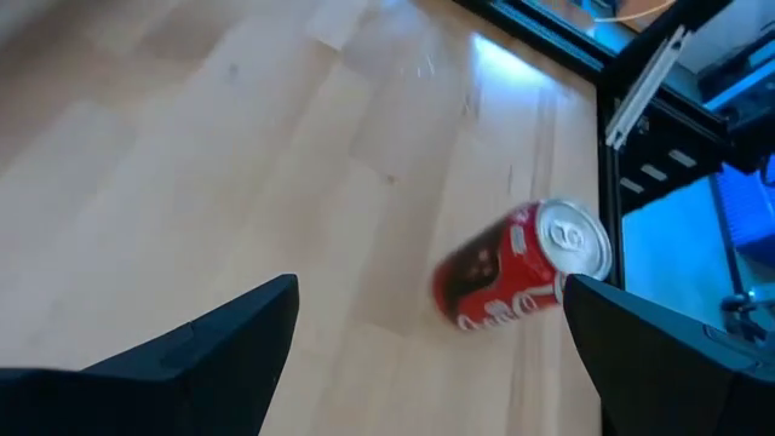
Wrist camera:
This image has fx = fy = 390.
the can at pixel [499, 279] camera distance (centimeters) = 24
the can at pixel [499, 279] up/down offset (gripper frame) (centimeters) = down: 6
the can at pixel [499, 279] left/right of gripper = right
